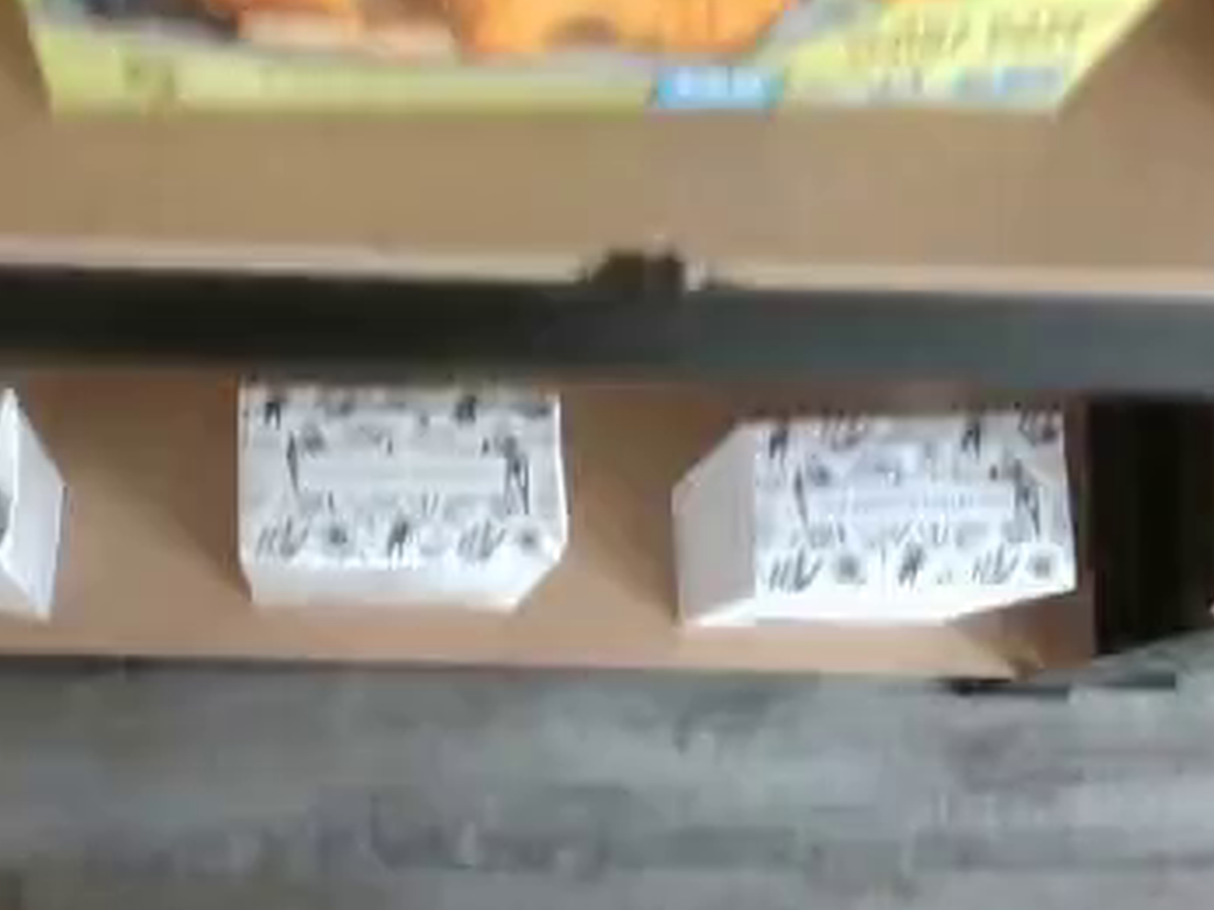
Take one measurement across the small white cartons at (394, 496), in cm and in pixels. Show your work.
True span ≈ 12.4 cm
Edge pixels: (237, 494), (566, 499)
Apparent span = √((566 − 237)² + (499 − 494)²) = 329 px
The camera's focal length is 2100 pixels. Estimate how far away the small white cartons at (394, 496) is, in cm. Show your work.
Depth = focal length × true span / apparent span = 2100 × 12.4 / 329 = 79.1 cm
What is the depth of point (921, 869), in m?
1.023
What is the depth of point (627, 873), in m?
1.018
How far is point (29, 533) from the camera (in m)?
0.866
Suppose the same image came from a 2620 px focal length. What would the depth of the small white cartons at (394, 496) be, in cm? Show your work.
Depth = focal length × true span / apparent span = 2620 × 12.4 / 329 = 98.7 cm
